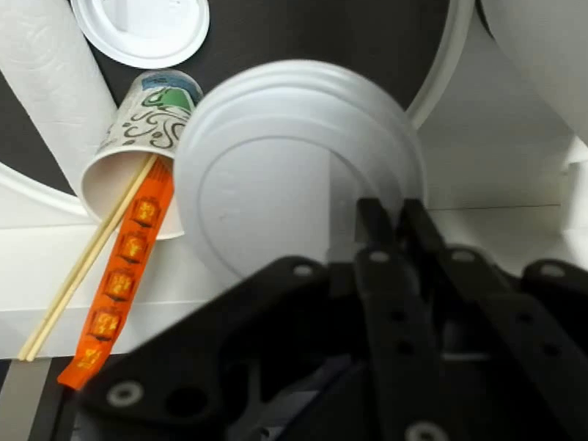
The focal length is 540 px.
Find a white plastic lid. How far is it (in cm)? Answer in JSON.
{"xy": [265, 185], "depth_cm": 17.7}
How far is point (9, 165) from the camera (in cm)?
47.9
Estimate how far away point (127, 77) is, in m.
0.421
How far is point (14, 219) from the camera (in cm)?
56.1
